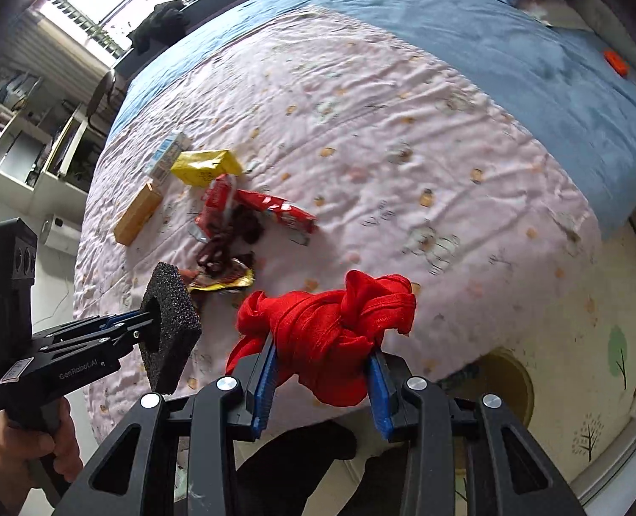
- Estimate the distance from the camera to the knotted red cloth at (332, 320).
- From the viewpoint of this photo, the knotted red cloth at (332, 320) is 97 mm away.
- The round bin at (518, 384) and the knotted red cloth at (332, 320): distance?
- The straight-line distance between the round bin at (518, 384) and the knotted red cloth at (332, 320) is 573 mm.
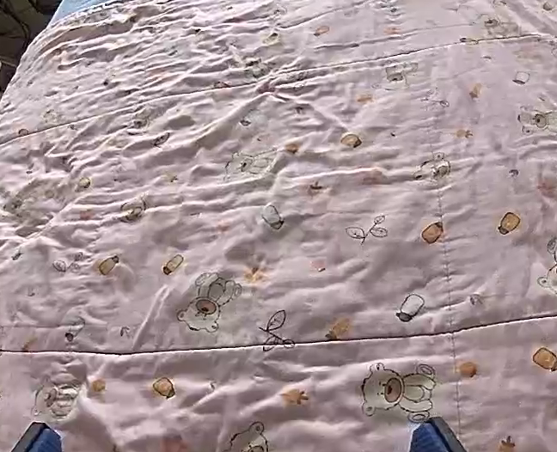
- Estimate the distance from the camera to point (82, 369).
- From the viewpoint of this photo, point (82, 369) is 461 mm away.
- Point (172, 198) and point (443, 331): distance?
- The straight-line distance between point (172, 198) and point (443, 331) is 311 mm.
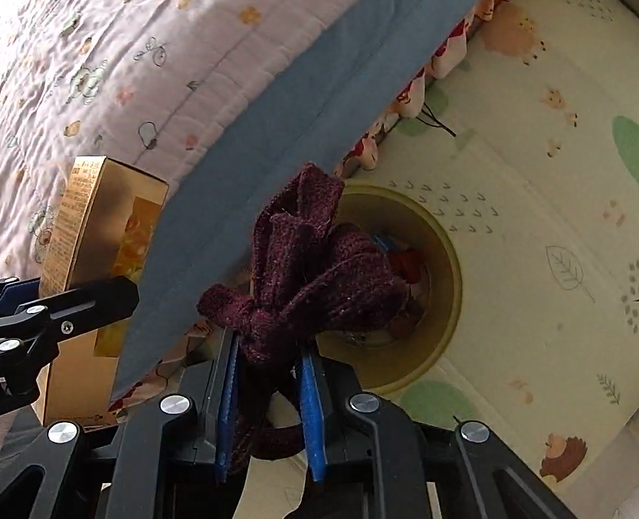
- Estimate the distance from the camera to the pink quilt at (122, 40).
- From the viewpoint of this photo, the pink quilt at (122, 40) is 262 mm away.
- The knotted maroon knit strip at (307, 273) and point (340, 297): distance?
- The straight-line distance between the knotted maroon knit strip at (307, 273) and point (340, 297) is 12 mm.
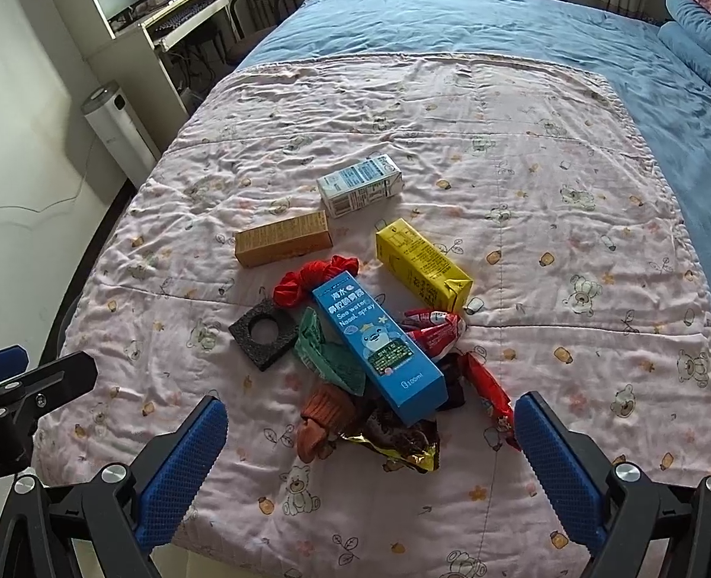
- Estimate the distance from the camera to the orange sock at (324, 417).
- From the viewpoint of this photo, the orange sock at (324, 417) is 333 mm away.
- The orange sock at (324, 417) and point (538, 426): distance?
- The straight-line distance between the orange sock at (324, 417) and point (538, 426) is 259 mm.
